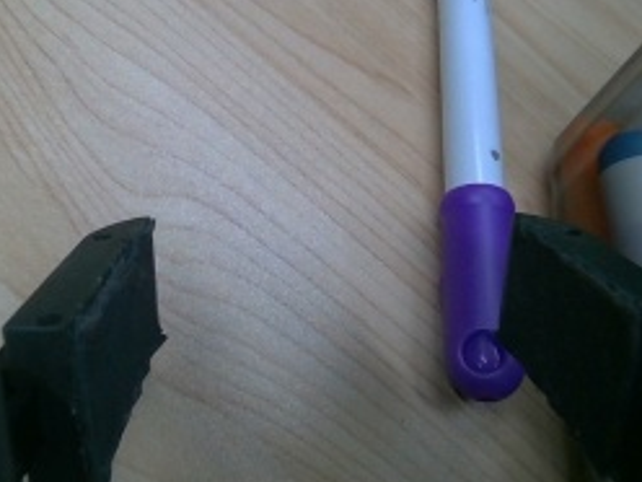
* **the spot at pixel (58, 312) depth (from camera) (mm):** 64
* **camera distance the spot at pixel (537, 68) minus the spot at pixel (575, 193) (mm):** 38
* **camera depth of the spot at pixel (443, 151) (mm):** 146
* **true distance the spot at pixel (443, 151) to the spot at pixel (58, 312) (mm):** 108
